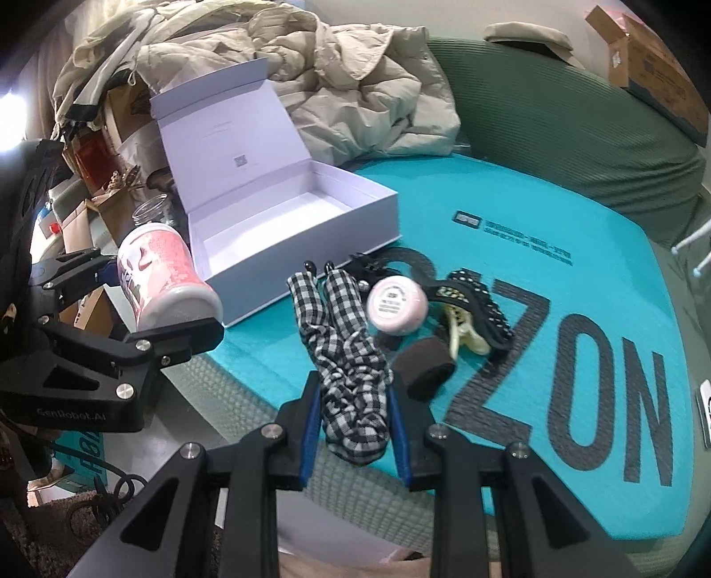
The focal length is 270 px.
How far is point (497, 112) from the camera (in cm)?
44.1
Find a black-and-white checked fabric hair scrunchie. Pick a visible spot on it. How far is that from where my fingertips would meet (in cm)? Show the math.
Where the fingertips would meet: at (355, 383), depth ≈ 12.9 cm
Black-and-white checked fabric hair scrunchie: at (356, 376), depth ≈ 10.6 cm
Forward = object depth − fingertip depth = 10.6 − 12.9 = -2.3 cm
Right of the fingertips ≈ 0.0 cm
Down from the fingertips ≈ -1.0 cm
Distance = √(forward² + right² + down²) = √((-2.3)² + 0.0² + (-1.0)²) = 2.5 cm
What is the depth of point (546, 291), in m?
0.255
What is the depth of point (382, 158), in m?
0.539
